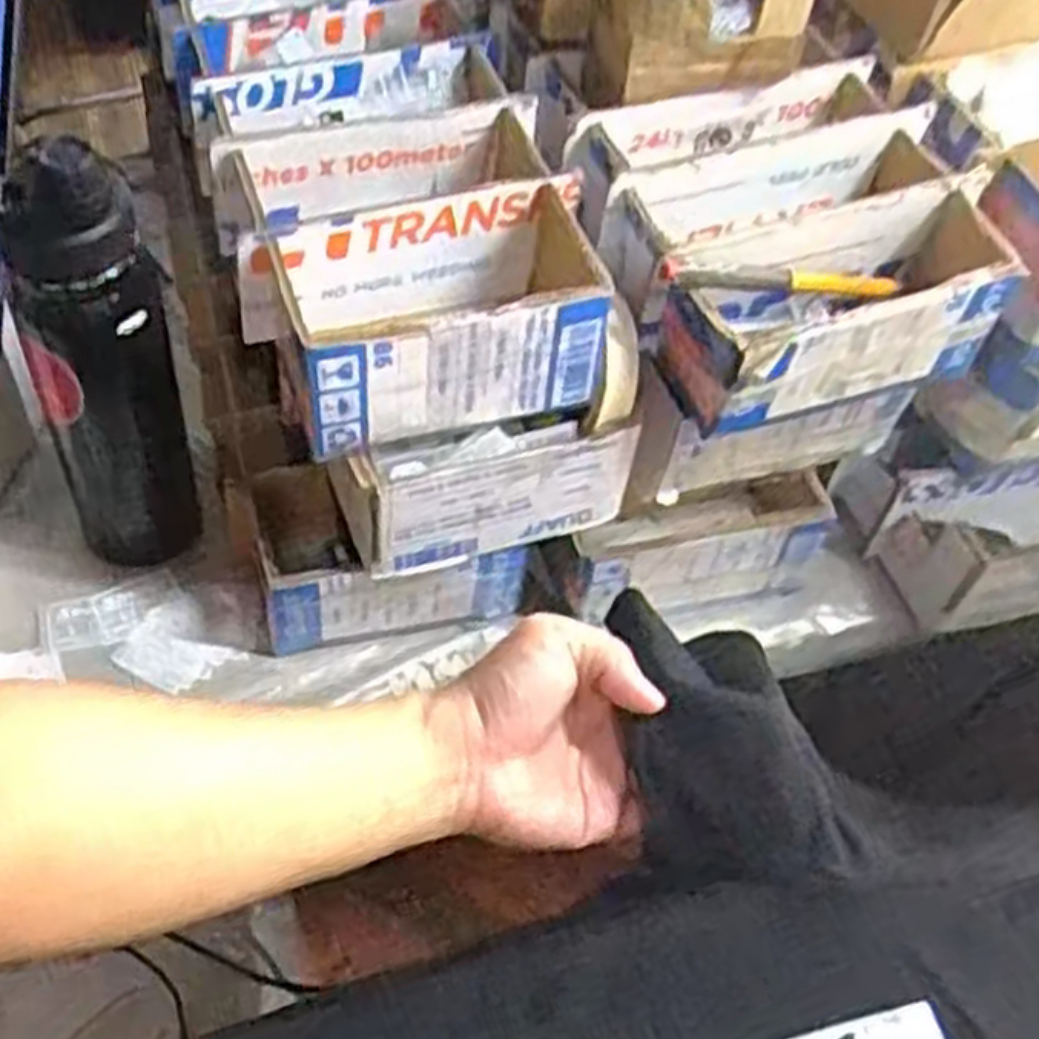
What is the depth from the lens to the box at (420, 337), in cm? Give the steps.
Edge pixels: (282, 342), (610, 278)
Physical size across the view ≈ 17.2 cm
Apparent size = √((610 − 282)² + (342 − 278)²) = 334 px
Focal length ≈ 1150 px
Depth = focal length × physical size / apparent size = 1150 × 17.2 / 334 = 59.2 cm
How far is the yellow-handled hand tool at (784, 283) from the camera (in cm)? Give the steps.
Edge pixels: (662, 271), (901, 289)
Physical size across the view ≈ 12.2 cm
Apparent size = √((901 − 662)² + (289 − 271)²) = 240 px
Depth = focal length × physical size / apparent size = 1150 × 12.2 / 240 = 58.5 cm
